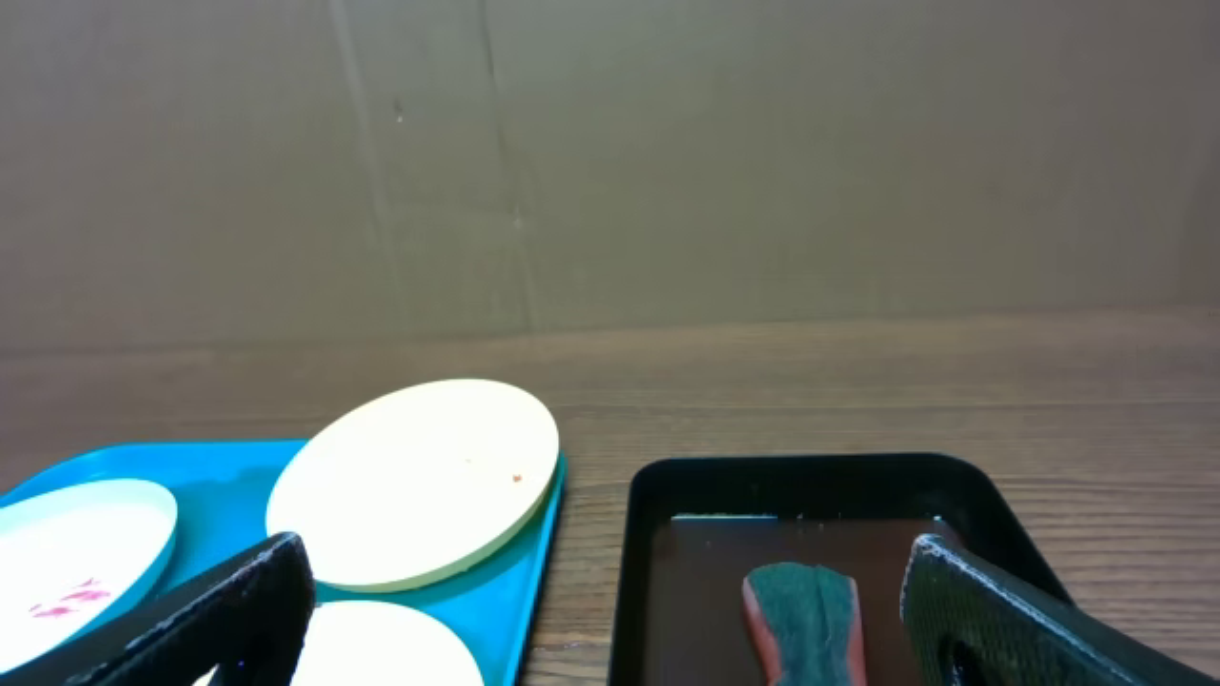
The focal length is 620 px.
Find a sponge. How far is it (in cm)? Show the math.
Pixel: (803, 599)
Edges: (748, 624), (860, 624)
Apparent size = 860 - 748 = 112 px
Real size ~ 4.8 cm
Distance from the camera = focal length * real size / apparent size = 620 * 4.8 / 112 = 26.6 cm
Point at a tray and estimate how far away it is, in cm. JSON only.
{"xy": [218, 475], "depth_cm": 46.8}
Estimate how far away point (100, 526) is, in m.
0.410
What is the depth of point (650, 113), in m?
0.563
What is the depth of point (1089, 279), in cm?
56.8
